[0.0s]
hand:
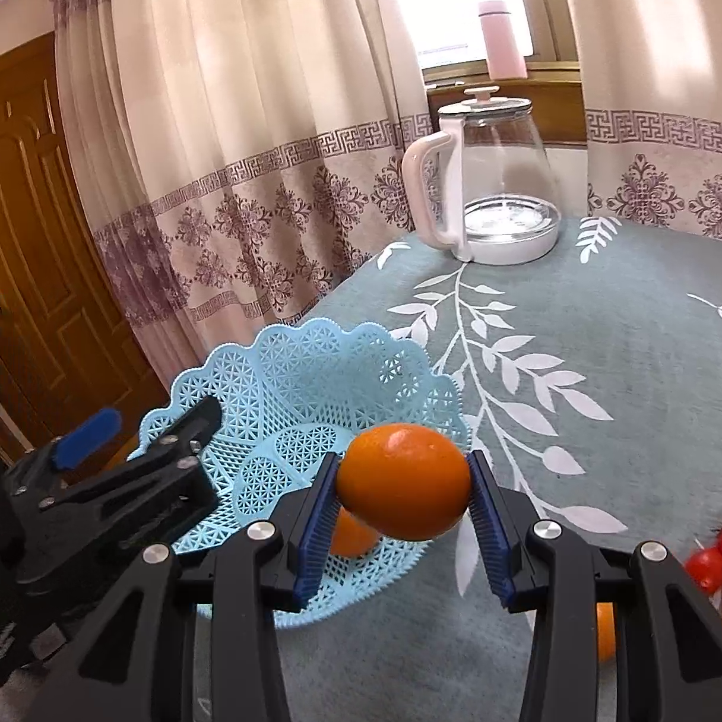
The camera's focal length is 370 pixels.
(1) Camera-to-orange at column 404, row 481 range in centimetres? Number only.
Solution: 9.5
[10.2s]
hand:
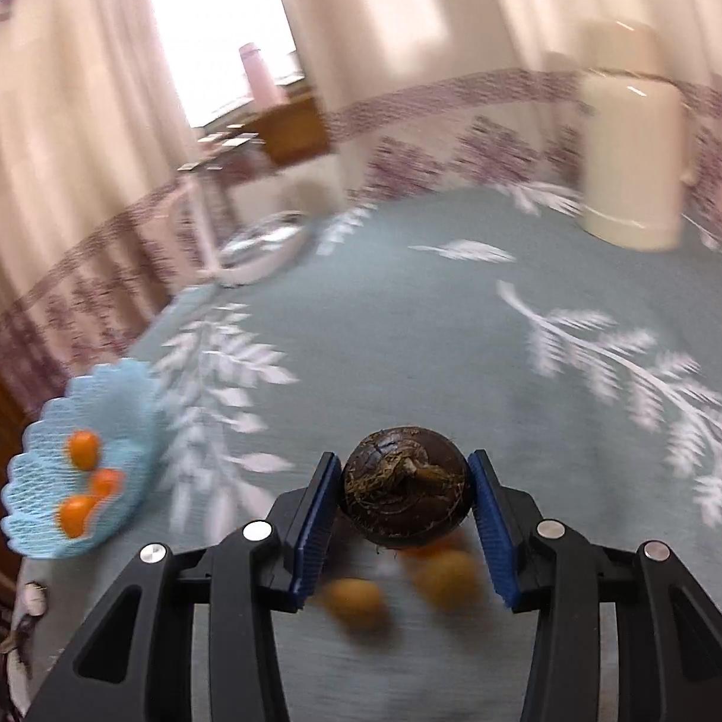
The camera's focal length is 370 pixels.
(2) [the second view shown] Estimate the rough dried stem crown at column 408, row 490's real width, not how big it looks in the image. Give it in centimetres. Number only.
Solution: 4.0
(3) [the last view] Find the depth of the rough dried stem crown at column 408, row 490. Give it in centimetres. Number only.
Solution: 10.0
